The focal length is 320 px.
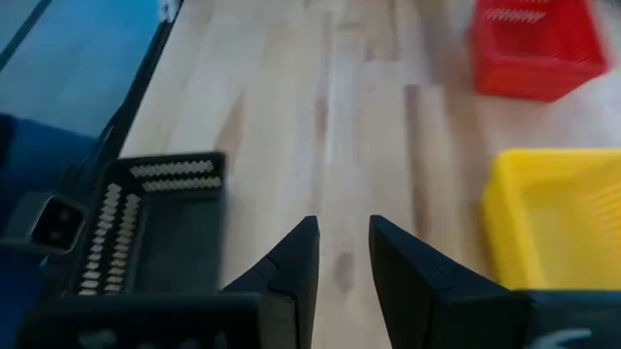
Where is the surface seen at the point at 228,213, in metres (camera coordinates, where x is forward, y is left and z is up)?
(0.305, 0.085, -0.037)

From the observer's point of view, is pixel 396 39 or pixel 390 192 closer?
pixel 390 192

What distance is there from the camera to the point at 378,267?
0.301 feet

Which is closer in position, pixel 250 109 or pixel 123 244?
pixel 123 244

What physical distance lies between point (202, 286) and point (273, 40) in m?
0.315

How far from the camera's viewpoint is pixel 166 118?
1.186ft

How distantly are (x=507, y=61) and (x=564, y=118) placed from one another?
0.310 feet

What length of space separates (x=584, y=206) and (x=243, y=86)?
377 mm

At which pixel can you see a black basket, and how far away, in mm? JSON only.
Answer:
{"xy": [155, 228], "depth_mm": 298}

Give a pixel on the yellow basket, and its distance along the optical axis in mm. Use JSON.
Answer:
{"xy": [557, 219], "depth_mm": 292}

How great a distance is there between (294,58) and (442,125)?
0.652 feet

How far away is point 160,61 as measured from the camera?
1.329ft

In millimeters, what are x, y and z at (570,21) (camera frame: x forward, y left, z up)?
(364, -296, 180)

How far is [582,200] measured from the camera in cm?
29.3

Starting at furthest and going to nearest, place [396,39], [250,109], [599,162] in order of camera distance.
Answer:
[396,39] → [250,109] → [599,162]

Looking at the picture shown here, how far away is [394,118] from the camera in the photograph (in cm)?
35.1

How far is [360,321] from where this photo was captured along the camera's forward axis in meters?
0.259

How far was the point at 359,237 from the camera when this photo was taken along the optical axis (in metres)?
0.291

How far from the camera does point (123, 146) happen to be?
345 mm
